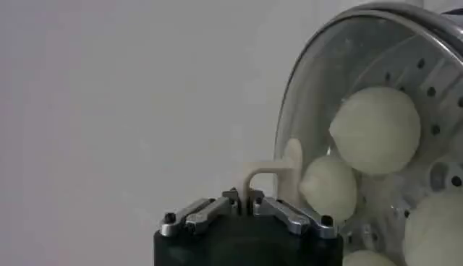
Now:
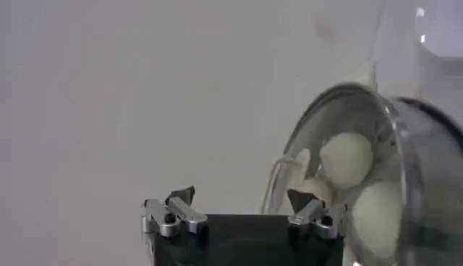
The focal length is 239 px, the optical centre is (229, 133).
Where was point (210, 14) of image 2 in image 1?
out of view
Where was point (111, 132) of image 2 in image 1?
[75, 148]
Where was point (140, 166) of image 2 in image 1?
[125, 174]
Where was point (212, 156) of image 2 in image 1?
[203, 135]
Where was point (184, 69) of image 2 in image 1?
[124, 38]
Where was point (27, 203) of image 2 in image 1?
[29, 247]
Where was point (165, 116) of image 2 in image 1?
[127, 108]
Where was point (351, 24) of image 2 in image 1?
out of view
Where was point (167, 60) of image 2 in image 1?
[97, 34]
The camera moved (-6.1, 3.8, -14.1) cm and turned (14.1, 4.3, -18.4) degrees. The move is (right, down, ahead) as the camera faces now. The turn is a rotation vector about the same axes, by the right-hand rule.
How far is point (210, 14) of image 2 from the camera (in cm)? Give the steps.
Same point in image 1: out of view, so can't triangulate
Estimated depth ≈ 57.9 cm
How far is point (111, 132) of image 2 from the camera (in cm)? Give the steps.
Same point in image 1: (75, 148)
Lens distortion: small
Without the rotation = (75, 148) rotated by (-14.1, -4.3, 18.4) degrees = (39, 153)
Disparity in x = 39 - 111 = -72 px
Pixels from centre = 39 - 229 = -190 px
Depth = (focal length · move right - pixels from centre · move ahead) / disparity = (239 · (-6.1) - (-190) · (-14.1)) / (-72) = (-1457.9 - 2679) / (-72) = -4136.9 / (-72) = 57.5 cm
